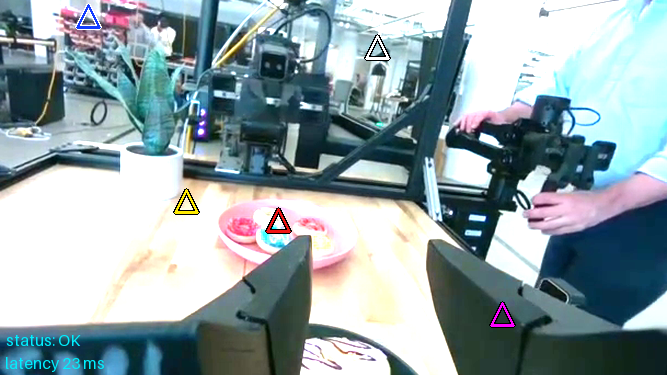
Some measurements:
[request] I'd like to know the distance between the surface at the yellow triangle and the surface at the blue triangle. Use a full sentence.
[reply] The 3D distance between the surface at the yellow triangle and the surface at the blue triangle comes to 3.62 metres.
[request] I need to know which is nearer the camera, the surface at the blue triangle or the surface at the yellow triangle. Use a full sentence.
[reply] Of the surface at the blue triangle and the surface at the yellow triangle, the camera is closer to the surface at the yellow triangle.
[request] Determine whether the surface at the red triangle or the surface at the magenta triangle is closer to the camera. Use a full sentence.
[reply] Checking the surface at the red triangle against the surface at the magenta triangle, the one with less depth is the surface at the magenta triangle.
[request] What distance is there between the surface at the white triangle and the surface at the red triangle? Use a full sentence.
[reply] Going straight from the surface at the white triangle to the surface at the red triangle covers 3.47 metres.
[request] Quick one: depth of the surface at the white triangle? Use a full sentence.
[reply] The camera is separated from the surface at the white triangle by 3.58 metres.
